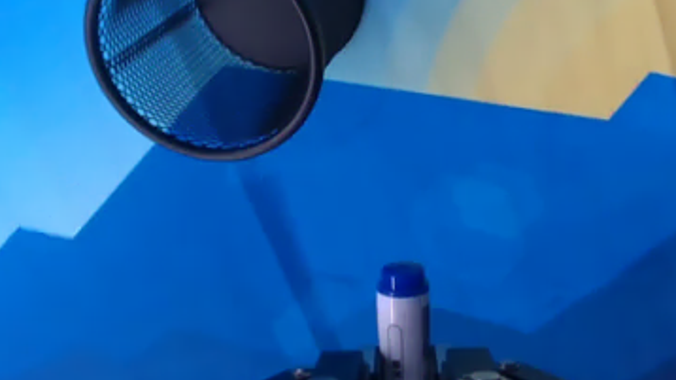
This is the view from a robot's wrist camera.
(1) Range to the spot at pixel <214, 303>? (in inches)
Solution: The camera's distance to the spot at pixel <214, 303> comes out to 19.3 in.
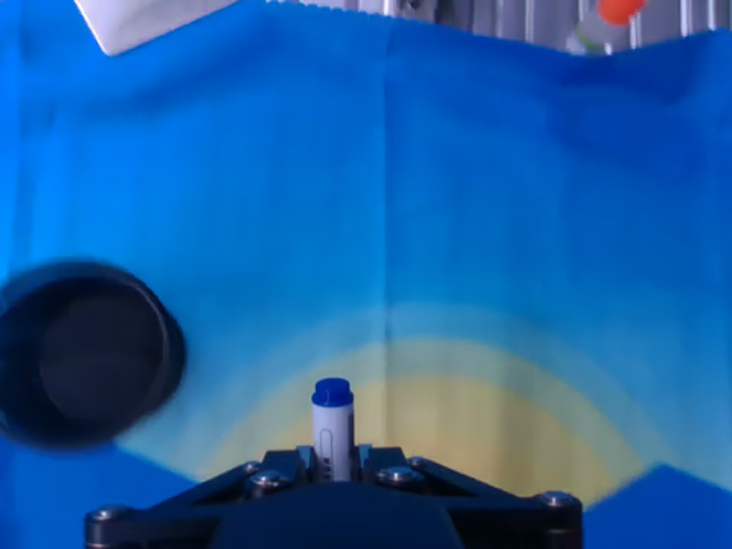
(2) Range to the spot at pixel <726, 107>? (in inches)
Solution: The camera's distance to the spot at pixel <726, 107> comes out to 18.7 in.
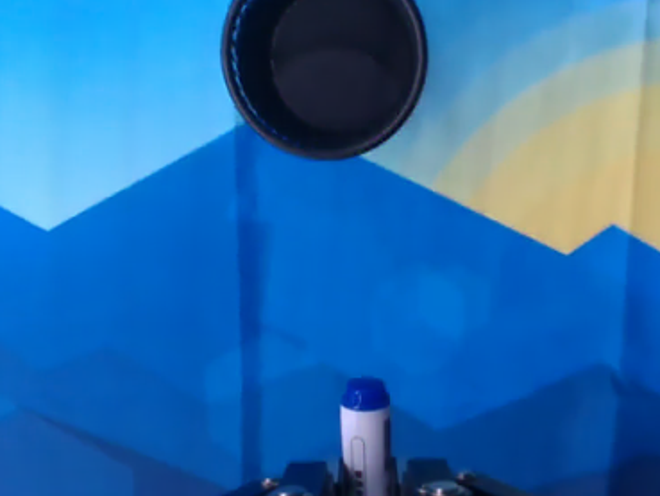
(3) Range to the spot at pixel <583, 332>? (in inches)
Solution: The camera's distance to the spot at pixel <583, 332> comes out to 17.9 in.
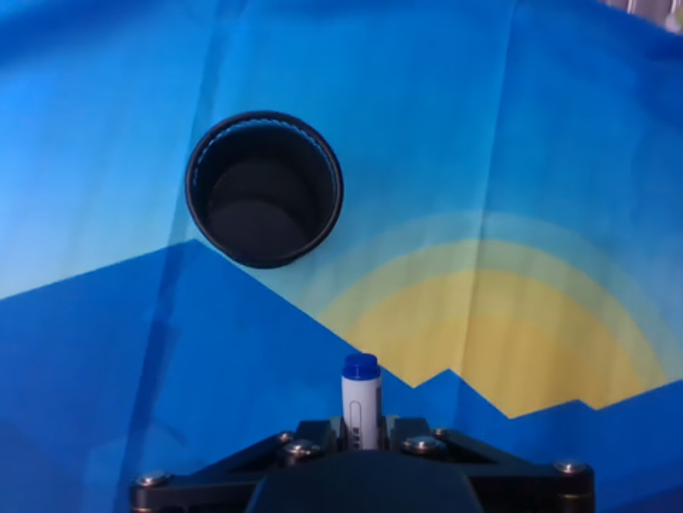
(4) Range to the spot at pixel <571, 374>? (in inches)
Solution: The camera's distance to the spot at pixel <571, 374> comes out to 19.0 in.
